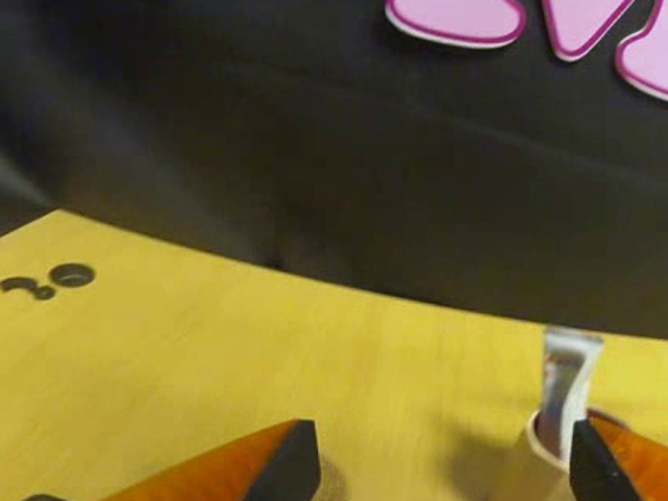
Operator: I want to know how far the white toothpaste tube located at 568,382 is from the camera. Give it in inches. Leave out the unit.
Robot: 10.8
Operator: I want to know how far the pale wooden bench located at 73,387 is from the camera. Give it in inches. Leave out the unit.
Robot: 14.9
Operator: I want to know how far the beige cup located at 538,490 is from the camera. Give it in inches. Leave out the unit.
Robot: 10.5
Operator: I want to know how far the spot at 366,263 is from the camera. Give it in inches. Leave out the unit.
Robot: 23.1
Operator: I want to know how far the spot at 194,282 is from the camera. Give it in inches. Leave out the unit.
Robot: 22.9
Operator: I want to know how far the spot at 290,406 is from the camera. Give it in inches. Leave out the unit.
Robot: 16.3
